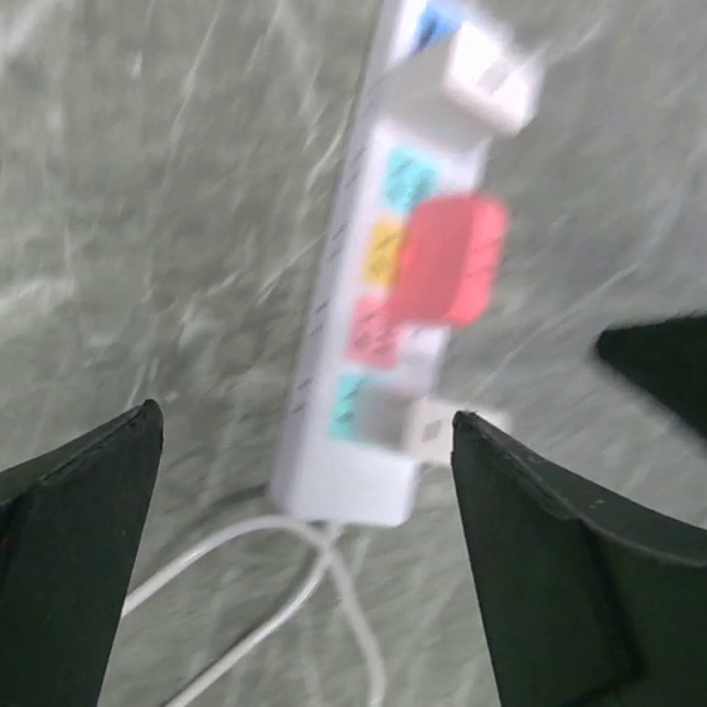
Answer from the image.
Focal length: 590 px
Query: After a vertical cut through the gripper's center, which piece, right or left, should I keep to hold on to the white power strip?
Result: right
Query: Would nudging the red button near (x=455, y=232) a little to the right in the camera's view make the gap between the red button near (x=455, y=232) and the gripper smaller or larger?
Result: larger
